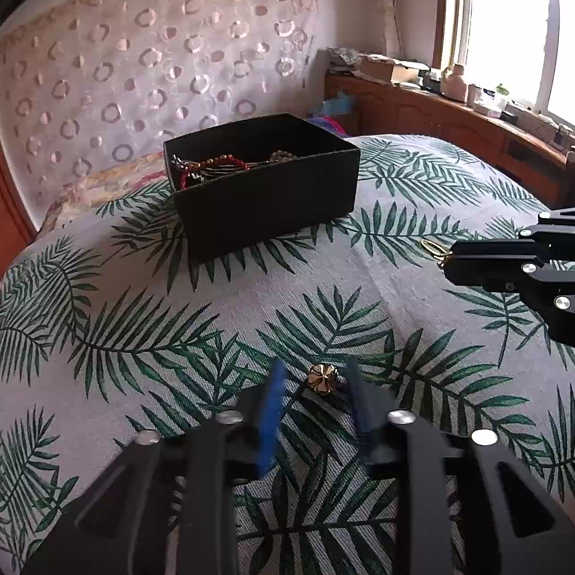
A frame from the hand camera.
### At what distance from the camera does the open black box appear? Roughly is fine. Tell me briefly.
The depth of the open black box is 17 cm.

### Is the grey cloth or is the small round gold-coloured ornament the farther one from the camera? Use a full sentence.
Measured from the camera, the farther of the grey cloth and the small round gold-coloured ornament is the grey cloth.

